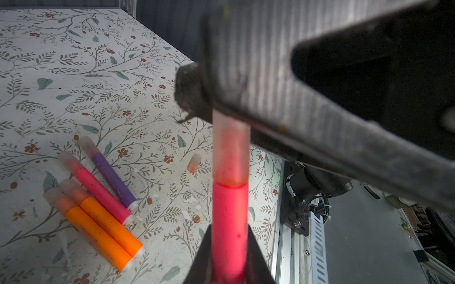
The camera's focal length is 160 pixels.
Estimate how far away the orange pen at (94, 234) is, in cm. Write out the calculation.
Physical size ≈ 13.4 cm
Edge pixels: (48, 190), (129, 267)
Size in pixels = √((129 - 48)² + (267 - 190)²) = 112 px
Distance from the camera = focal length × physical size / size in pixels = 160 × 13.4 / 112 = 19.1 cm
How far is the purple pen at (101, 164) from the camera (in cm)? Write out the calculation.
Physical size ≈ 14.1 cm
Edge pixels: (80, 137), (135, 209)
Size in pixels = √((135 - 80)² + (209 - 137)²) = 91 px
Distance from the camera = focal length × physical size / size in pixels = 160 × 14.1 / 91 = 24.8 cm
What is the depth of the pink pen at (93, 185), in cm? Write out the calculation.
Physical size ≈ 13.8 cm
Edge pixels: (60, 153), (131, 223)
Size in pixels = √((131 - 60)² + (223 - 153)²) = 100 px
Distance from the camera = focal length × physical size / size in pixels = 160 × 13.8 / 100 = 22.1 cm
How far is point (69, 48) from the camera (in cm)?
34.9
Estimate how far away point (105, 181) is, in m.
0.24
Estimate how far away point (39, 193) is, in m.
0.20
